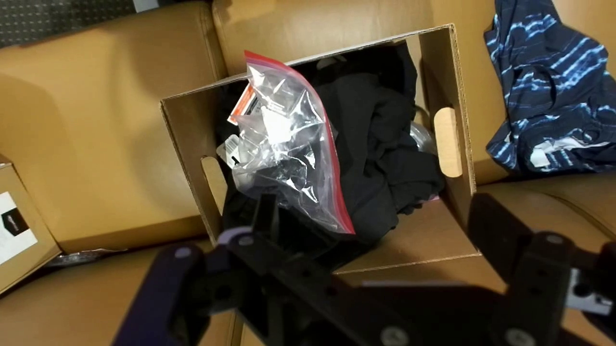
- I wonder if the surface at (494, 248) is further away from the camera than the surface at (51, 37). Reply YES or NO.
- NO
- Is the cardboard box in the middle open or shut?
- open
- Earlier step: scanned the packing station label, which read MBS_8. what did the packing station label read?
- MBS_8
- Guess how far the orange tag @ (244, 104) is from the lens.
- 57.3 centimeters
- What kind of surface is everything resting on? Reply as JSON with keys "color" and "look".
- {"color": "tan", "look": "padded, leather-like, with seams"}
- The surface at (521, 281) is how far from the camera?
- 9.0 centimeters
- Is the surface at (581, 111) less than 100 centimeters away from where the picture was taken? Reply YES or NO.
- YES
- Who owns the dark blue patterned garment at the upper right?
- can't tell from the photo
